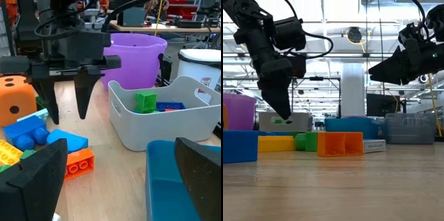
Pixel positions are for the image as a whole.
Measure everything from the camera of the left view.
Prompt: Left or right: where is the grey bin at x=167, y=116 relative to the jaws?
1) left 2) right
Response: 2

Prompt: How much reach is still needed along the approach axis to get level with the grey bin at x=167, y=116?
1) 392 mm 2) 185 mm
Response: 2

